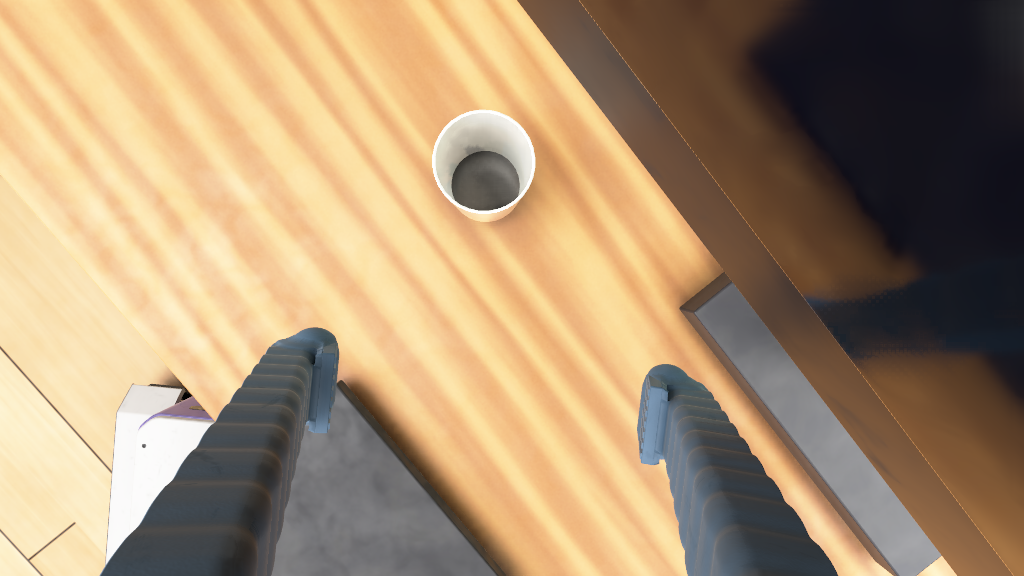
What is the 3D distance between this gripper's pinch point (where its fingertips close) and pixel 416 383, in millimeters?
232

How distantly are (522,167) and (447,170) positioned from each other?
6.2cm

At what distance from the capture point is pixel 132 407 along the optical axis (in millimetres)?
1137

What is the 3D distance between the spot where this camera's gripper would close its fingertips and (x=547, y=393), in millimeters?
230

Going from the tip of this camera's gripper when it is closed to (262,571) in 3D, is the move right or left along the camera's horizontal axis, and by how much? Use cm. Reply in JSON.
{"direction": "left", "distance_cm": 3.9}

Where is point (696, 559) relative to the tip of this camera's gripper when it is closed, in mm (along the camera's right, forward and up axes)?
(61, -149, -18)

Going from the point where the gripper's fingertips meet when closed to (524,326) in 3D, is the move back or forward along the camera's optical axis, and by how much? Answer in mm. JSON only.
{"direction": "forward", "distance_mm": 217}

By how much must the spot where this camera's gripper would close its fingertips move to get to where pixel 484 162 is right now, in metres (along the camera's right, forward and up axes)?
(-0.013, 0.203, 0.169)

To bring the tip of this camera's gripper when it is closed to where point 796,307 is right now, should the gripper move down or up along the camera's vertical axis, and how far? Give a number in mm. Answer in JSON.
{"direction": "up", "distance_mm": 49}

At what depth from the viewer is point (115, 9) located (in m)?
0.484

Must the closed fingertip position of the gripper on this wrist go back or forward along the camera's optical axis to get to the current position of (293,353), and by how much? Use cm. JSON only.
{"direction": "back", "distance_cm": 3.9}

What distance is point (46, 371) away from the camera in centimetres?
124.5

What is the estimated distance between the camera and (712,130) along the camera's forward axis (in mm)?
124

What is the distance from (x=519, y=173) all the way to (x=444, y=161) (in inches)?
3.38

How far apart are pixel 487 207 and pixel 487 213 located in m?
0.127

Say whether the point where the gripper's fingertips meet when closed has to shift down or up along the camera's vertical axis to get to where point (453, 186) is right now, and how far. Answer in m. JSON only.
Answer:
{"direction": "up", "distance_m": 0.147}

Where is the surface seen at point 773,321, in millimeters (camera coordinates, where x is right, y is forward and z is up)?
(96, 204, -12)

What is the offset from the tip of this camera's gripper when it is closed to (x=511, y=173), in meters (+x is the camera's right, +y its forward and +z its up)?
(0.011, 0.204, 0.159)

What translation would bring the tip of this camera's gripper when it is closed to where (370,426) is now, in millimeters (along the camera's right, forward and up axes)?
(-112, 185, -66)

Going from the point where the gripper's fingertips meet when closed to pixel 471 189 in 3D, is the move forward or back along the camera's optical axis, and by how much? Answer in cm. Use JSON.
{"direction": "forward", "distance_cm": 20.4}
